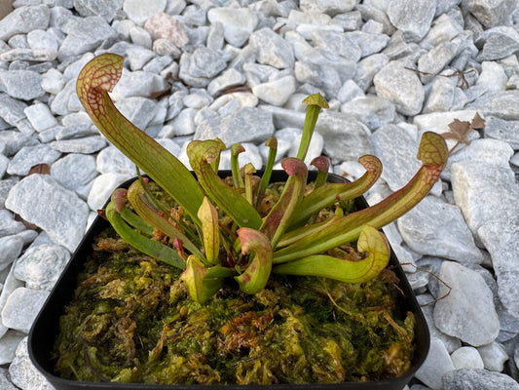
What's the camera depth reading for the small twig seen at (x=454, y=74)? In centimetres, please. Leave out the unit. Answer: 31.4
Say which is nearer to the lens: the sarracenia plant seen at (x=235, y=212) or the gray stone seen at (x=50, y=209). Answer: sarracenia plant
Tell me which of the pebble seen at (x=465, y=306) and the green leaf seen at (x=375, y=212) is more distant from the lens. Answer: pebble
